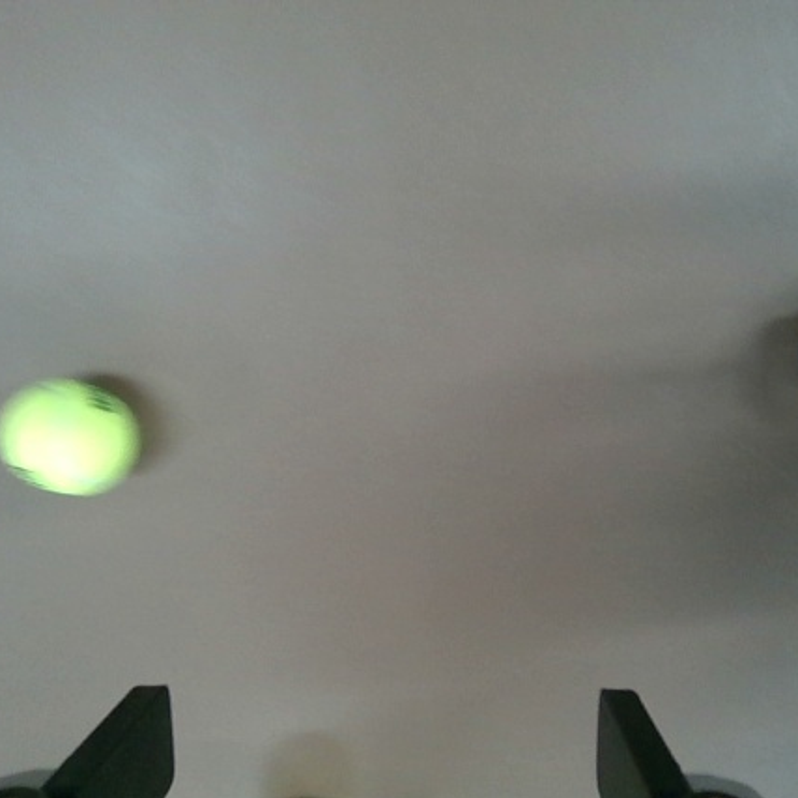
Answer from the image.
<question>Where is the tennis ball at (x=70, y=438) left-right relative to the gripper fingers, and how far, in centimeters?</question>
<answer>Left 19.2 centimeters.</answer>
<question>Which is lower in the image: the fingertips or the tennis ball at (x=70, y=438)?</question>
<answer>The fingertips.</answer>
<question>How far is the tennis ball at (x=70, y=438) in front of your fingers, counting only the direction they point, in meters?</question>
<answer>About 0.245 meters.</answer>
